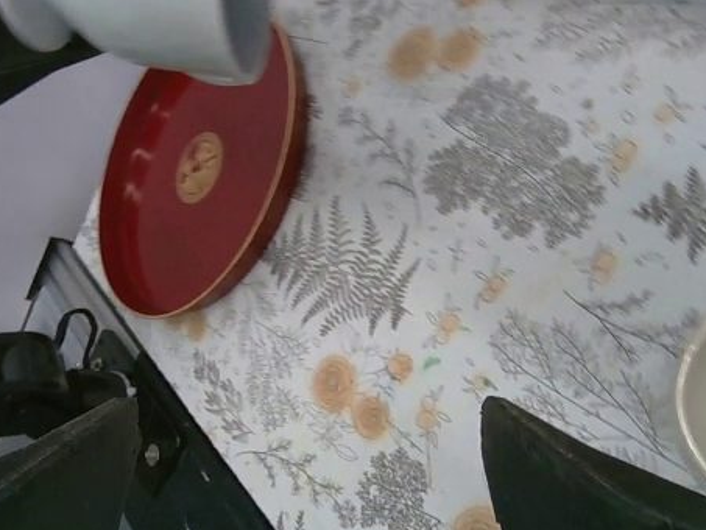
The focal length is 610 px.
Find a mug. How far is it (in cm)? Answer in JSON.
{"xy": [176, 10], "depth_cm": 22.6}
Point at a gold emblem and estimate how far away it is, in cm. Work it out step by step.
Position in the image: (200, 162)
Edges: (185, 202), (213, 133)
Apparent size = sqrt((213 - 185)**2 + (202 - 133)**2) = 74 px
True size ~ 7.1 cm
Distance from the camera = focal length * true size / apparent size = 610 * 7.1 / 74 = 58.5 cm
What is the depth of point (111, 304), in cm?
67.3
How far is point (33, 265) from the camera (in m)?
0.80
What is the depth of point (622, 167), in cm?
31.7
